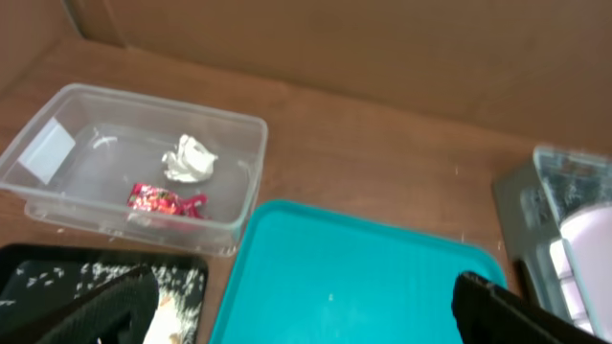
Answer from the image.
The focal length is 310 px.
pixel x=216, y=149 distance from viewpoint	54.4 cm.
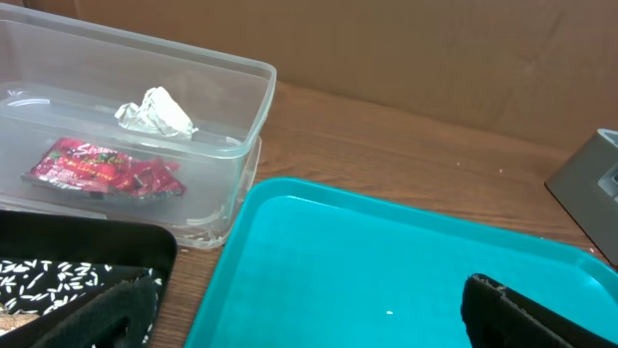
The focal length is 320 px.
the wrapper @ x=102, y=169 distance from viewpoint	24.1 cm.
